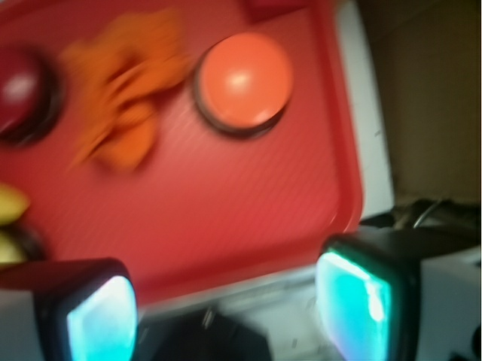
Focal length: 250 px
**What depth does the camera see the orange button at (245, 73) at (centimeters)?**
~18.4 cm.

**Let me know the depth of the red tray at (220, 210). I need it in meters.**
~0.231 m.

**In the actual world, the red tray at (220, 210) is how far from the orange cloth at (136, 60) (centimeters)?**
~13.9 cm.

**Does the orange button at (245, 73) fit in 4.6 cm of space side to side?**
No.

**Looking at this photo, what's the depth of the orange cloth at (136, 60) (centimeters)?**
~16.9 cm.

